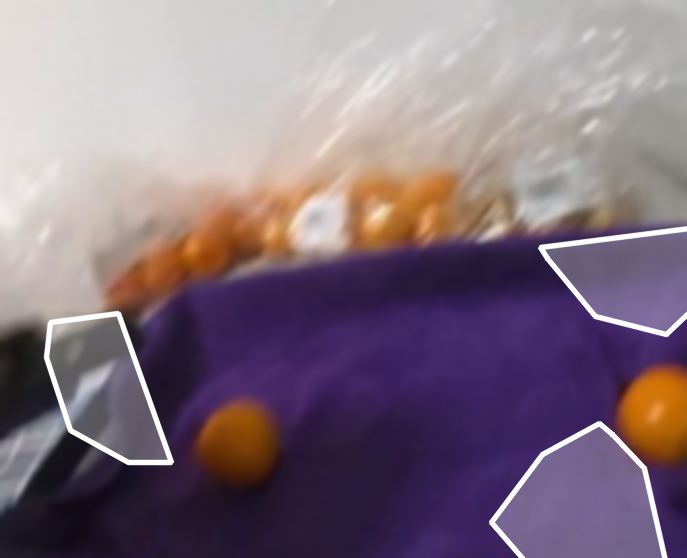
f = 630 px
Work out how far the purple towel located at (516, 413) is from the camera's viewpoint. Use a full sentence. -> The purple towel located at (516, 413) has a depth from the camera of 0.231 m.
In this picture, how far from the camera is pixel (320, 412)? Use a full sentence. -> Seen from the camera, pixel (320, 412) lies at a depth of 0.277 m.
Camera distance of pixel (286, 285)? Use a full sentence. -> Pixel (286, 285) is at a depth of 0.355 m.
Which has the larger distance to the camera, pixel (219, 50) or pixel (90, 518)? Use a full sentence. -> Between pixel (90, 518) and pixel (219, 50), the one that lies farther from the camera is pixel (219, 50).
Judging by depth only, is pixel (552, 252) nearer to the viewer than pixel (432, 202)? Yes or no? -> Yes.
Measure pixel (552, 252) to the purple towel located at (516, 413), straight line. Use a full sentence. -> Measured point to point, pixel (552, 252) and the purple towel located at (516, 413) are 0.095 m apart.
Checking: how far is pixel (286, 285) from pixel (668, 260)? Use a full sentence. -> As the crow flies, pixel (286, 285) to pixel (668, 260) is 0.202 m.
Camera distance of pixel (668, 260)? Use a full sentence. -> As far as I can tell, pixel (668, 260) is 0.261 m from the camera.
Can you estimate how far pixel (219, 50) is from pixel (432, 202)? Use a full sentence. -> The 3D distance between pixel (432, 202) and pixel (219, 50) comes to 0.258 m.
